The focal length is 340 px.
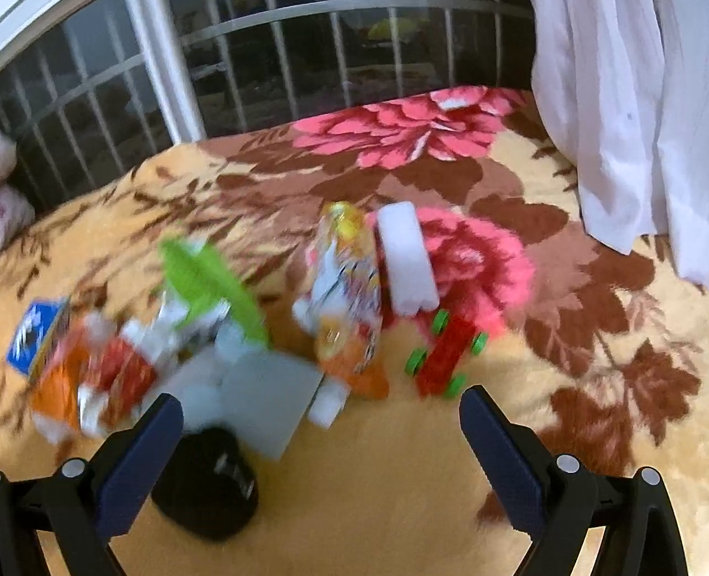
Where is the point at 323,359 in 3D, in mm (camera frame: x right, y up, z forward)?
(-17, -41, 194)

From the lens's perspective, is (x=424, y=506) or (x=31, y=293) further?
(x=31, y=293)

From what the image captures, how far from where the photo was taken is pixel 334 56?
551 mm

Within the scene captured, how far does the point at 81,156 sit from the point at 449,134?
0.82m

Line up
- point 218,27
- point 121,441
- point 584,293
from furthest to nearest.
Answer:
point 218,27 → point 584,293 → point 121,441

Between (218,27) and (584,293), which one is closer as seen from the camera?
(584,293)

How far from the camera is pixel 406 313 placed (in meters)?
0.26

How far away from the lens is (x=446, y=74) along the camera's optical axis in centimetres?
58.5

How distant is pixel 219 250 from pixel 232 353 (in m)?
0.18

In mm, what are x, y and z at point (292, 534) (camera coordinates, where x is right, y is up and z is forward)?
(-30, -130, 145)

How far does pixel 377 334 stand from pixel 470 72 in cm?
63.0

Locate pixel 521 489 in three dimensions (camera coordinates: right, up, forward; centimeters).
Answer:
(4.3, -4.9, 6.7)

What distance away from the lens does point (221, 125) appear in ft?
2.06

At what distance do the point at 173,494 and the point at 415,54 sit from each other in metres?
0.73

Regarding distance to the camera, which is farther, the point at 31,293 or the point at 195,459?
the point at 31,293

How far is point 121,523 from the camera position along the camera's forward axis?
0.05 meters

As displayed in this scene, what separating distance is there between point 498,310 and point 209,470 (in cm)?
23.2

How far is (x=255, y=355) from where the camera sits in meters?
0.19

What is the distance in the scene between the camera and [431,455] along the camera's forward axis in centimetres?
18.0

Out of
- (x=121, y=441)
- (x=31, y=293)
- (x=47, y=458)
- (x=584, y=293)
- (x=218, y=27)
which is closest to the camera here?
(x=121, y=441)

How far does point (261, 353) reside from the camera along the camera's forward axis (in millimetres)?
189

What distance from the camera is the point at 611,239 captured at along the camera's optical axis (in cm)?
29.1

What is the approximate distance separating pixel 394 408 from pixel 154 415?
160 mm
